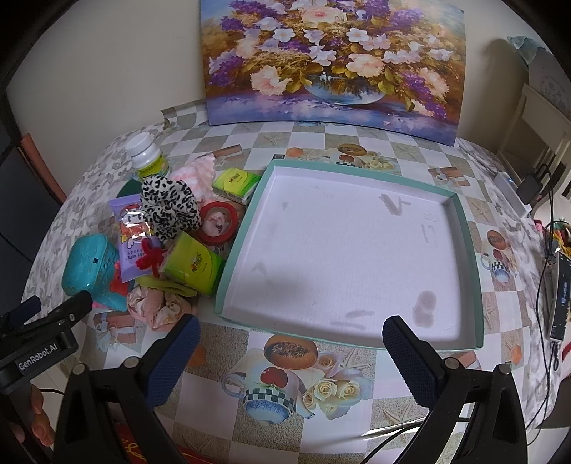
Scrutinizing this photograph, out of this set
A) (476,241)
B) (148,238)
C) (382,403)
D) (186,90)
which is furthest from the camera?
(186,90)

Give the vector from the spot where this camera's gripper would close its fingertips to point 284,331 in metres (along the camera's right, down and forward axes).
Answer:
(-0.006, 0.044, 0.084)

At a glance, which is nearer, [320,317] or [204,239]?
[320,317]

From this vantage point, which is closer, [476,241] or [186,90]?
[476,241]

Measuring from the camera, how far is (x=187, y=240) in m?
0.211

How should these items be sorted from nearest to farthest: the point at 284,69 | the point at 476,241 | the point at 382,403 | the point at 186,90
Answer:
the point at 382,403
the point at 476,241
the point at 284,69
the point at 186,90

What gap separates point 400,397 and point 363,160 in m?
0.355

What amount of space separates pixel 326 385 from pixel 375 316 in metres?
0.088

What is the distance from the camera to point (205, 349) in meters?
0.207

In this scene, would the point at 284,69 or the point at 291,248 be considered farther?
the point at 284,69

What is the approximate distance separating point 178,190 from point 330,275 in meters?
0.184

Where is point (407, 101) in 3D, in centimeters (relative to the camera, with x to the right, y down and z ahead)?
(25.5, -32.2, 33.9)

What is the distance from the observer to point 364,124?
0.400 meters

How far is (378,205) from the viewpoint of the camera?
287 mm

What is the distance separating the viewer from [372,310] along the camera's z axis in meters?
0.217

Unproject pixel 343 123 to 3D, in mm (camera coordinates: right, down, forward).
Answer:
(117, -279, 408)

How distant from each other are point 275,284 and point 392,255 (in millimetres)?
145

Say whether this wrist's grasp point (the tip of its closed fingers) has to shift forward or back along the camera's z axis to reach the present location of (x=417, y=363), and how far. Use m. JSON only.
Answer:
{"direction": "back", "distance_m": 0.062}

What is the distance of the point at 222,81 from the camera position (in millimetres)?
365

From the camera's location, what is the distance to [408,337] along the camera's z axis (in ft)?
0.257

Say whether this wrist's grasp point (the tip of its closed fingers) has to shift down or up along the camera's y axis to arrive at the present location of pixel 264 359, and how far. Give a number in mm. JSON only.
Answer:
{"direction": "down", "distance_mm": 72}

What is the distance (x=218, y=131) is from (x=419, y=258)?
18.45 inches

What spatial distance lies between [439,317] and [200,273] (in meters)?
0.274

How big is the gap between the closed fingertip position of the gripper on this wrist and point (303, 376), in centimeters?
10.7

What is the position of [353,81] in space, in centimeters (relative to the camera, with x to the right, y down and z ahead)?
(13.2, -35.0, 33.8)

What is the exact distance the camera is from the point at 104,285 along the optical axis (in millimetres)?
184

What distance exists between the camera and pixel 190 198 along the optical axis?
0.677 ft
